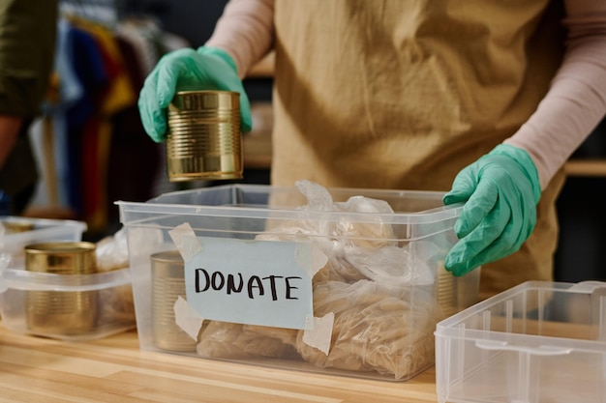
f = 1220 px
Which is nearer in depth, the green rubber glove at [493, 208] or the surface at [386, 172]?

the green rubber glove at [493, 208]

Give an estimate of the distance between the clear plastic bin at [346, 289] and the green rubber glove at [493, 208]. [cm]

Somewhere around 22.1 cm.

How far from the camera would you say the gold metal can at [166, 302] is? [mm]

I'd estimate 1423 mm.

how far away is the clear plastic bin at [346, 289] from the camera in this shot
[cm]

Its depth is about 133.0 cm.

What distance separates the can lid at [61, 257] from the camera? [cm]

That's 153.6 cm.

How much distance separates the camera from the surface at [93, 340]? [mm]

Somewhere near 1529 mm.

